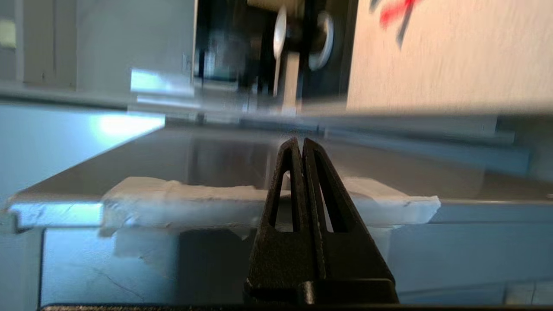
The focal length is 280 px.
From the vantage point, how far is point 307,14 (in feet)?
2.218

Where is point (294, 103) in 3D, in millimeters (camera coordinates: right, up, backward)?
(48, 156, -826)

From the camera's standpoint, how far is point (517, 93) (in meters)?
0.249

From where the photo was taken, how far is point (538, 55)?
236 mm

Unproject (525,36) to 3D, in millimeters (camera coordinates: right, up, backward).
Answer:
(221, 107, -247)

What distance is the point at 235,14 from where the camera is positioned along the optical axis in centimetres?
88.0

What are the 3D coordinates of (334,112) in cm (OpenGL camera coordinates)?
(11.7, 8.9, -58.2)

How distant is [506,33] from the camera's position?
262mm

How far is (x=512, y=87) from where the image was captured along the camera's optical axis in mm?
253

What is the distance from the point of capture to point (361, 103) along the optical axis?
1.628 ft

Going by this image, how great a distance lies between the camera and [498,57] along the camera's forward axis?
26.8 centimetres

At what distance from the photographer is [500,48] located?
0.874ft
